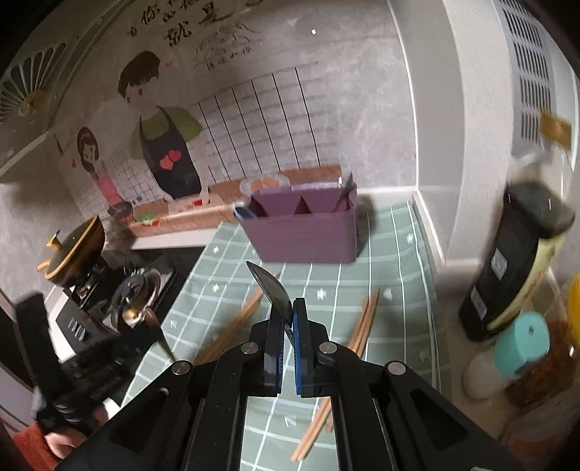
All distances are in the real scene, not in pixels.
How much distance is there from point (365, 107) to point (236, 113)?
0.767 ft

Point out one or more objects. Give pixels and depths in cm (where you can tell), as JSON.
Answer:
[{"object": "dark knife blade", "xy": [271, 288], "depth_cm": 11.6}, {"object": "lidded pot", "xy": [76, 250]}, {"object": "teal cap", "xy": [515, 351]}, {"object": "purple organizer box", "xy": [301, 232], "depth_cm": 33.7}, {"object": "burner", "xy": [141, 286], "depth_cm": 41.0}, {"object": "dark bottle", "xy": [508, 261]}]

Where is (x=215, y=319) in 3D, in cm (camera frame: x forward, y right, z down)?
(34.5, -12.3, 12.3)

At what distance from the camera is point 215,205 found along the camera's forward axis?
0.535 meters

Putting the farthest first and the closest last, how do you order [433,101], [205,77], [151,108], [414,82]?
[151,108] → [205,77] → [414,82] → [433,101]

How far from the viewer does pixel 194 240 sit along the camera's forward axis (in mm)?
558

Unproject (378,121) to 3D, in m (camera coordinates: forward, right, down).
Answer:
(0.314, 0.151, -0.210)

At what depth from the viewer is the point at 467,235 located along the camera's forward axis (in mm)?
201

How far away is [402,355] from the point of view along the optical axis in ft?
0.727

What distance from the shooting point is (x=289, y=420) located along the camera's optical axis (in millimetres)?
200

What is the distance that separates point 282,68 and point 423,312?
16.81 inches

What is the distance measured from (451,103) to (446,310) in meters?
0.257

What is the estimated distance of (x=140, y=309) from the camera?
15.53 inches

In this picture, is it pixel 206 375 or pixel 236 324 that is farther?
pixel 236 324

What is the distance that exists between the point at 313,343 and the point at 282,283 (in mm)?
284

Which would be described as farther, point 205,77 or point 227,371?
point 205,77

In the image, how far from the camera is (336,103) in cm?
31.3

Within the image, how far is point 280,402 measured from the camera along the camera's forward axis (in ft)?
0.721
